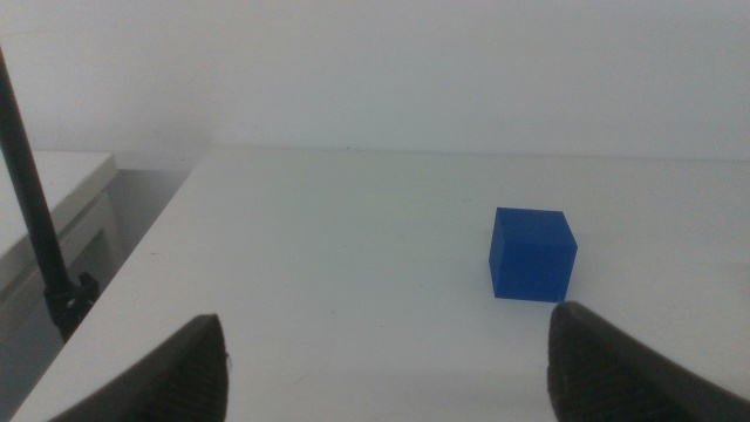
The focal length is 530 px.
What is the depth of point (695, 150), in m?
0.621
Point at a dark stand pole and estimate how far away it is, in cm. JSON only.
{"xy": [72, 298], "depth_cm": 42.2}
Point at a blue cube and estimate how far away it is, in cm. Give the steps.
Position in the image: (534, 246)
Endpoints: (529, 299), (536, 210)
Apparent span = √((536 − 529)² + (299 − 210)²) = 89 px
Physical span ≈ 6.6 cm
Depth = focal length × physical span ÷ apparent span = 530 × 6.6 ÷ 89 = 39.3 cm
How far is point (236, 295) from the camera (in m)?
0.395
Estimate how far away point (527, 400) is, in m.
0.315
